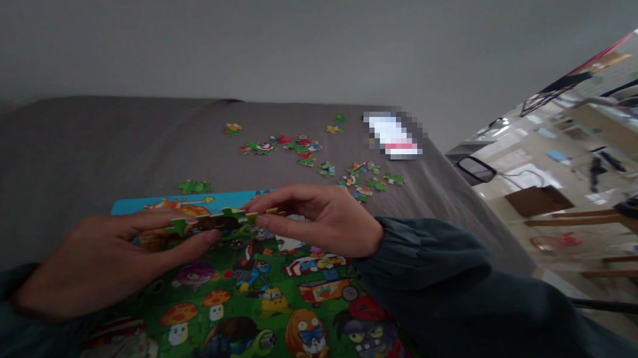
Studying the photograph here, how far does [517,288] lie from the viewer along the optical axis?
0.573ft

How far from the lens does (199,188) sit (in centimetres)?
24.6

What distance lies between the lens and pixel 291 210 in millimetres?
203

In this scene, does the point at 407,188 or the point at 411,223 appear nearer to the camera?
the point at 411,223

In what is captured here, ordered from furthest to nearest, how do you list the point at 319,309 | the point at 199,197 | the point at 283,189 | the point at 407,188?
1. the point at 407,188
2. the point at 199,197
3. the point at 319,309
4. the point at 283,189

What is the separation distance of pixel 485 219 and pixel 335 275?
291mm

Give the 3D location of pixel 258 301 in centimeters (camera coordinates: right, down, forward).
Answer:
(-6.1, 16.5, 17.2)

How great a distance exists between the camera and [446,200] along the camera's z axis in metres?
0.342

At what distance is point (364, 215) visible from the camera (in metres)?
0.161

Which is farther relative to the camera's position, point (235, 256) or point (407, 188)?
point (407, 188)

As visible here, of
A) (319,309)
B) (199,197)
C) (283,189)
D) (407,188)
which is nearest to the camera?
(283,189)

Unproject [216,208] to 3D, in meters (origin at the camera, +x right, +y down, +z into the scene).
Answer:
(-0.129, 0.050, 0.226)

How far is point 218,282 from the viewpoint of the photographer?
174mm

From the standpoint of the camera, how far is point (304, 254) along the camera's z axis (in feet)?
0.708

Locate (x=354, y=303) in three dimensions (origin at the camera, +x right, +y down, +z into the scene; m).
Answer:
(0.038, 0.180, 0.192)

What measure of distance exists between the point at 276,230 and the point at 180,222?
0.243 ft

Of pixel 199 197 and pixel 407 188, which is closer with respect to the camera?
pixel 199 197

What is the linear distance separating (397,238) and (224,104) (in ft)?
1.315

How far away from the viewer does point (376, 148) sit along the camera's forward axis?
14.94 inches

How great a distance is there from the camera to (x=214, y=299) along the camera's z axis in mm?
163

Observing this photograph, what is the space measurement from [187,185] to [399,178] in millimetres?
336

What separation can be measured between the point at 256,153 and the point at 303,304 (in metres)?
0.273

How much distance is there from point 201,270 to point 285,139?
283 millimetres
